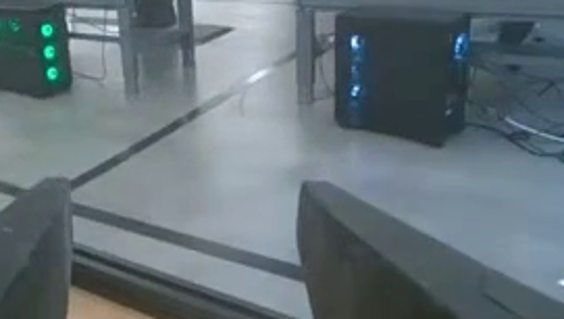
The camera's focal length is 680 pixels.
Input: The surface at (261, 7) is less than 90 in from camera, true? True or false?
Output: False
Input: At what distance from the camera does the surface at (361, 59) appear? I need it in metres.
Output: 2.636 m
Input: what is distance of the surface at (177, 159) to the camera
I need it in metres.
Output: 2.452 m
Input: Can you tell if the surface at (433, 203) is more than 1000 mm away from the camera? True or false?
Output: True
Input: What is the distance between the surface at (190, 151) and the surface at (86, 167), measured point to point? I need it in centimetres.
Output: 39.8 cm
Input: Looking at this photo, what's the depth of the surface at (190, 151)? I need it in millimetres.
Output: 2532 mm
